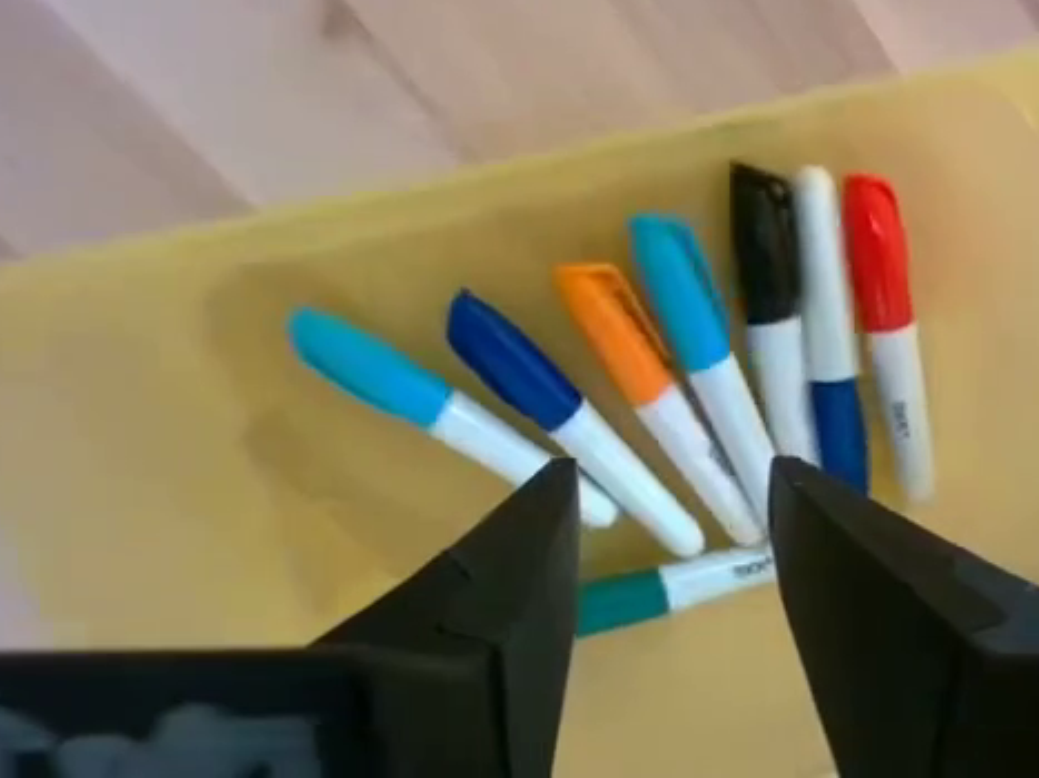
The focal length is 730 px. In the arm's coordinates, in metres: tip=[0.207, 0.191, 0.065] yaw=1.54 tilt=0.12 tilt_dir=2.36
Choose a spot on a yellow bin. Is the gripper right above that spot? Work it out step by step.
Yellow bin: at (112, 490)
Where the gripper would land: (640, 384)
Gap right in the picture ~ -0.129 m
Gap up in the picture ~ -0.027 m
Picture right, in the arm's axes = (cos(yaw), sin(yaw)) = (cos(1.54), sin(1.54)) = (0.031, 1.000)
Picture up, in the arm's axes = (-sin(yaw), cos(yaw)) = (-1.000, 0.031)
Move = gap right * picture right + gap up * picture up = -0.129 * (0.031, 1.000) + (-0.027) * (-1.000, 0.031) = (0.023, -0.130) m
New position = tip + move = (0.207, 0.191) + (0.023, -0.130) = (0.230, 0.061) m
Length of the move = sqrt(0.023**2 + (-0.130)**2) = 0.132 m
Lined up (within 0.02 m)? 0.132 >= 0.02, so no
